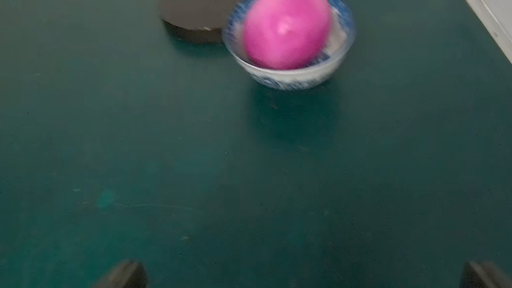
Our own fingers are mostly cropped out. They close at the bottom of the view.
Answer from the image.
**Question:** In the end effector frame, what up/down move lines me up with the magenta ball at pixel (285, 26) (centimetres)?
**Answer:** 1.2 centimetres up.

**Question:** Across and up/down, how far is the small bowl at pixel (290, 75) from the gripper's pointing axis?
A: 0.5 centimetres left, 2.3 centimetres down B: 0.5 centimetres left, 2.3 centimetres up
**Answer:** A

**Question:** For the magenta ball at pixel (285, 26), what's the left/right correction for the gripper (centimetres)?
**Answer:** 1.0 centimetres left.

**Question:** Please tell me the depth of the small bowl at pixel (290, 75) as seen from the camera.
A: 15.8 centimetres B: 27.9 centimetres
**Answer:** B

